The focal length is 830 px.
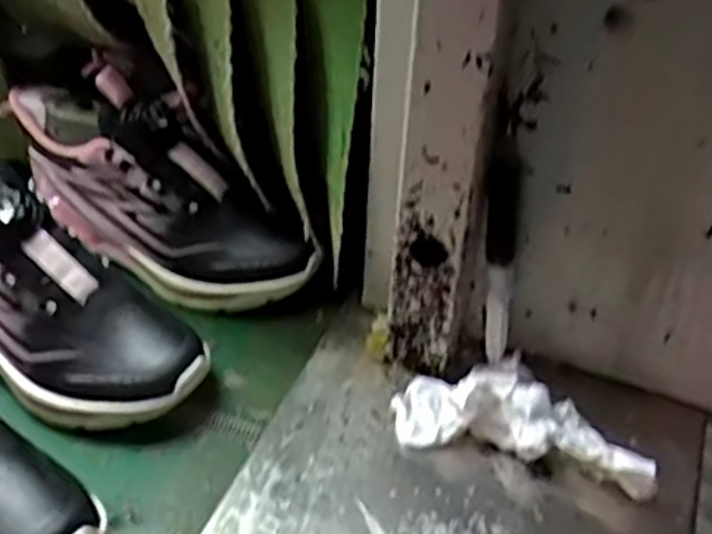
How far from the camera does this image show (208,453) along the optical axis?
498mm

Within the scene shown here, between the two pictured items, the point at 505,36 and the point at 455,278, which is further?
the point at 455,278

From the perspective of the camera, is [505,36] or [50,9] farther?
[50,9]

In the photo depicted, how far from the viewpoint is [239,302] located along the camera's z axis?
1.881ft

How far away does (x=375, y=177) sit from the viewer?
19.03 inches

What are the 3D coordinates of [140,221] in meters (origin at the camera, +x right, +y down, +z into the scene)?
(-0.150, -0.032, 0.577)

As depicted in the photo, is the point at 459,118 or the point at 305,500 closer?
the point at 459,118

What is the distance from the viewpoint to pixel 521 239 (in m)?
0.474

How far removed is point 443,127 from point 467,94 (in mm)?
22

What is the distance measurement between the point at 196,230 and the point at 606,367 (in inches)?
11.13

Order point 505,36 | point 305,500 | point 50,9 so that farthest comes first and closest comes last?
1. point 50,9
2. point 305,500
3. point 505,36

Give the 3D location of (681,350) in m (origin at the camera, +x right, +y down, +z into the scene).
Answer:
(0.187, 0.048, 0.485)

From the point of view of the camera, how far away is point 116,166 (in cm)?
56.4

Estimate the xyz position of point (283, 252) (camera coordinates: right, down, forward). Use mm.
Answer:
(-51, -10, 577)

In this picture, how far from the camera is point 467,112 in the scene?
39.9 cm

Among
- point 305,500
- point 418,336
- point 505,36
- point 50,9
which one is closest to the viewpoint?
point 505,36

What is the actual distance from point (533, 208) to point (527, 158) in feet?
0.103

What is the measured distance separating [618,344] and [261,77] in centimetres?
26.4

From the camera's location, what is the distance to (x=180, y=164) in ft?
1.856

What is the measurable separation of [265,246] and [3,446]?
0.228 metres

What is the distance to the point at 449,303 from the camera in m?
0.477

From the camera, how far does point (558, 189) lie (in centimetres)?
45.0

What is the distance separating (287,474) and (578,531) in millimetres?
156
